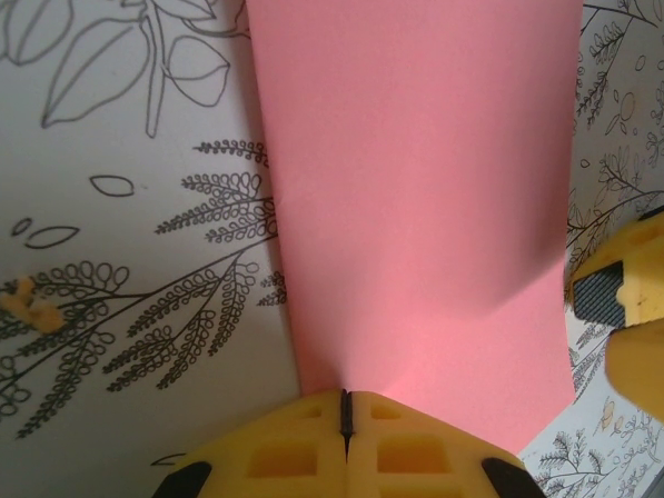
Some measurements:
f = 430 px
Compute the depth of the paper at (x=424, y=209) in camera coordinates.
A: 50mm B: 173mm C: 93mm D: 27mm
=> C
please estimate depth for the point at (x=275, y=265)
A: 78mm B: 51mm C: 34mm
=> A
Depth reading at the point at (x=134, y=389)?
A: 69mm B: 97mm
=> A
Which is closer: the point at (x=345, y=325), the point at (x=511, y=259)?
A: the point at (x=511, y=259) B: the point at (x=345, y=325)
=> B
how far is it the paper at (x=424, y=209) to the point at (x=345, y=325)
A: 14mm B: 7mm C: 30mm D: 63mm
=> C
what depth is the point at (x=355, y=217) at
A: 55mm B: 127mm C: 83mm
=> C
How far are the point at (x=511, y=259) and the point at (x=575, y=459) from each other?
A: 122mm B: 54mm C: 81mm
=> A
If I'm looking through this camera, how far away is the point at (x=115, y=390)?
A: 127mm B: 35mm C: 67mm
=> C
